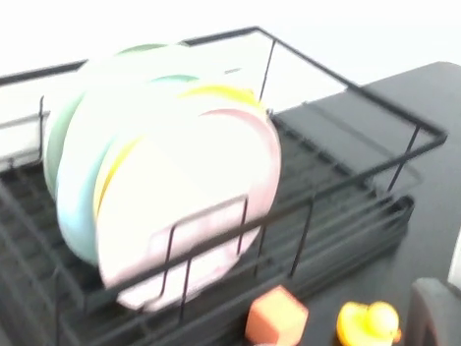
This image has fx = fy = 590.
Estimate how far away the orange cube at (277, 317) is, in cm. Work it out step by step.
Actual size: about 5.0 cm
Edge pixels: (250, 309), (305, 325)
Size in pixels = sqrt((305 - 250)^2 + (325 - 309)^2) = 57 px
Distance = focal length * actual size / size in pixels = 590 * 5.0 / 57 = 51.8 cm
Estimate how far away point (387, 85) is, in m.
1.03
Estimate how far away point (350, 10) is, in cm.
92.1
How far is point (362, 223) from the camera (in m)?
0.68
